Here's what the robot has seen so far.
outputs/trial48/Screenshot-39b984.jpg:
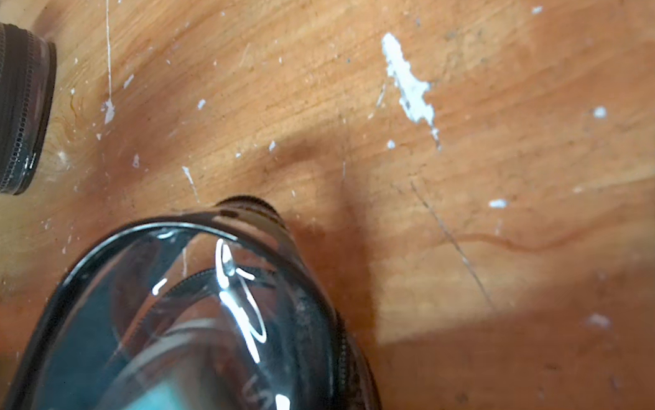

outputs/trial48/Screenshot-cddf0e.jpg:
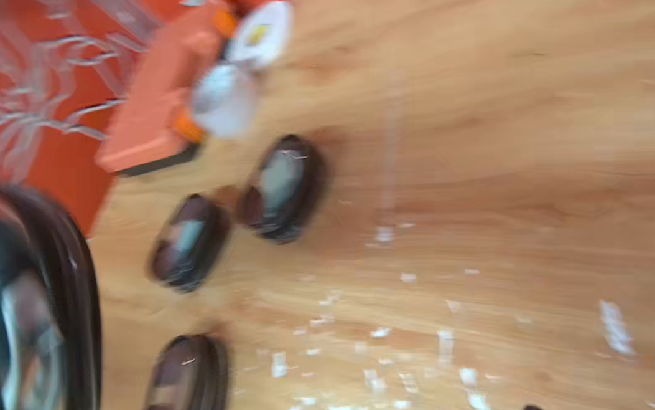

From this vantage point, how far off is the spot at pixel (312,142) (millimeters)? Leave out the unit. 472
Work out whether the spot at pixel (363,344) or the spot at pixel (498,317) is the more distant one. spot at pixel (363,344)
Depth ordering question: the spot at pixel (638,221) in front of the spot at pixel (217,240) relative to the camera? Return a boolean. True
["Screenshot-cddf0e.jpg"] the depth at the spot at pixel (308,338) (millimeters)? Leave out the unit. 365
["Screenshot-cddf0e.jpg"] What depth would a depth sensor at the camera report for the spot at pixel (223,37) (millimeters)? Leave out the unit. 673
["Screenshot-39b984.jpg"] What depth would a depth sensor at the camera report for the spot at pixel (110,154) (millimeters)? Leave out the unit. 190
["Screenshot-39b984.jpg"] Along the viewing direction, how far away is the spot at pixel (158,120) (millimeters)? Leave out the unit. 167
